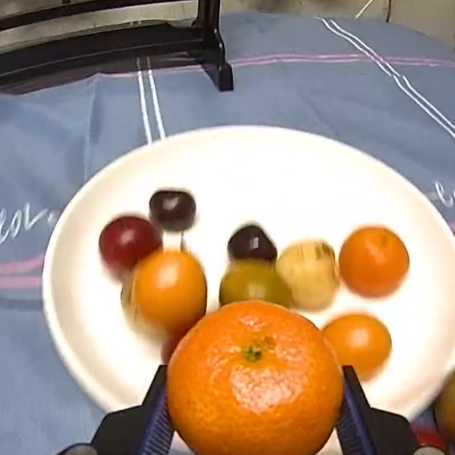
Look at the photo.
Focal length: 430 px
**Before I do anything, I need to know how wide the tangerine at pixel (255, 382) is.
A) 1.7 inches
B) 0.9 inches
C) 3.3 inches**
A) 1.7 inches

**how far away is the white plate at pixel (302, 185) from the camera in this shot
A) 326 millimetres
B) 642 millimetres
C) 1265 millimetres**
A) 326 millimetres

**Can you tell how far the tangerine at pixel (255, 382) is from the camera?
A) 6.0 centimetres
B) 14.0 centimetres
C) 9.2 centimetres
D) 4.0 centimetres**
C) 9.2 centimetres

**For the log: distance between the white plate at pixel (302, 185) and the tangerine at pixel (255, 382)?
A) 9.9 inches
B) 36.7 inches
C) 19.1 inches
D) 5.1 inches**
A) 9.9 inches

